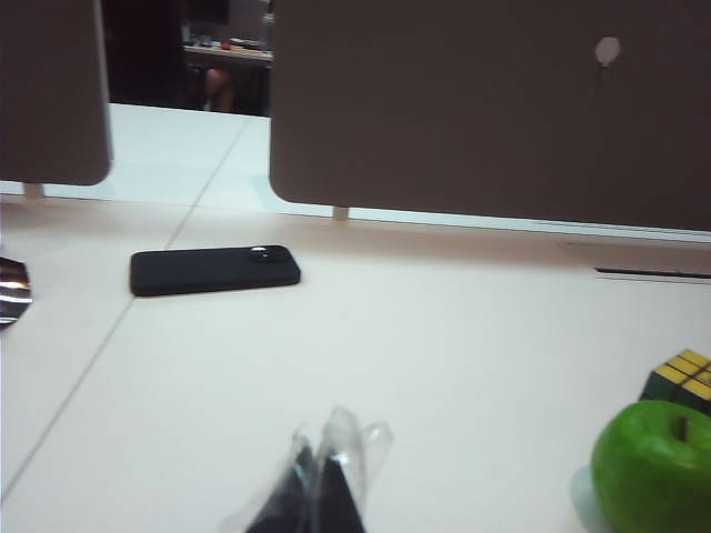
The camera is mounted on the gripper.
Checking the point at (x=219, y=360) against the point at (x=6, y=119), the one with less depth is the point at (x=219, y=360).
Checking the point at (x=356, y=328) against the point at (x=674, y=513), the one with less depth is the point at (x=674, y=513).
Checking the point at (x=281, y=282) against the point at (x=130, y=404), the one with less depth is the point at (x=130, y=404).
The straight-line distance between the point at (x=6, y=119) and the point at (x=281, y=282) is 40.6cm.
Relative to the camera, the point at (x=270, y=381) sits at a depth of 37.8cm.
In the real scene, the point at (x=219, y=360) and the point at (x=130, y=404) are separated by 7.2cm, point to point.
